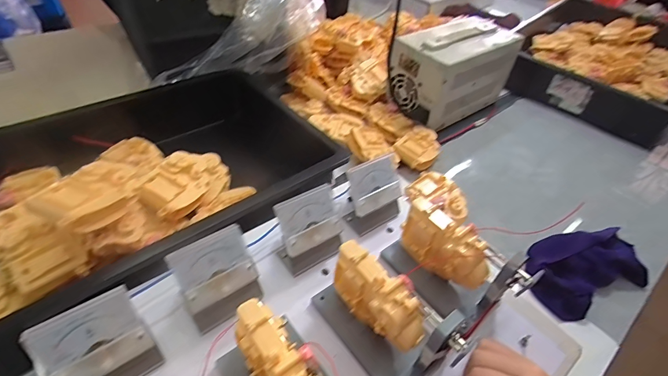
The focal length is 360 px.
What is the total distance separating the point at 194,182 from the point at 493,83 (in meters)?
0.644

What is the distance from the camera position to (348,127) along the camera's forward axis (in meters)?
0.646

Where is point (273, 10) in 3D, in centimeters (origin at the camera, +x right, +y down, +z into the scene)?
(-10.0, -29.8, 60.6)

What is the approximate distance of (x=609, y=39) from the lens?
101.5 cm

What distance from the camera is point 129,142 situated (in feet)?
1.864

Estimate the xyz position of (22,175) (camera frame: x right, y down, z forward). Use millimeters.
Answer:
(-420, -17, 507)

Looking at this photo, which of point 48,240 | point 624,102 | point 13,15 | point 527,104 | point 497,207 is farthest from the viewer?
point 13,15

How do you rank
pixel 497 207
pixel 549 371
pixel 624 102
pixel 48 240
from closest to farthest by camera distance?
pixel 549 371 < pixel 48 240 < pixel 497 207 < pixel 624 102

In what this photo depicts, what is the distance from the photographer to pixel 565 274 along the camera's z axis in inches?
17.55

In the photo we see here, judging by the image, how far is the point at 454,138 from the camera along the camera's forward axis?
2.290 feet

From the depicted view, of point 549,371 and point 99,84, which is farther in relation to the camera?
point 99,84

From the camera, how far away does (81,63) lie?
76.8cm

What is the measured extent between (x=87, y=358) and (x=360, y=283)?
0.698 feet

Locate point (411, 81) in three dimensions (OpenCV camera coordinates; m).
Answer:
(0.144, -0.197, 0.656)

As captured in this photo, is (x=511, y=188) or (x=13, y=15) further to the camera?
(x=13, y=15)

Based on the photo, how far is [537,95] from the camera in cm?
81.7

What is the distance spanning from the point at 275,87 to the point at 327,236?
17.86 inches

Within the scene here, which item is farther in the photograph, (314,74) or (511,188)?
(314,74)

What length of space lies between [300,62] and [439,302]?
50.3 centimetres

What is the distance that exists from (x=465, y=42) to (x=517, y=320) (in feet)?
1.626

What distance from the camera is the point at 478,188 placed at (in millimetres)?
611

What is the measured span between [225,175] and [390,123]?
311 mm

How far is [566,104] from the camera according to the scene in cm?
78.3
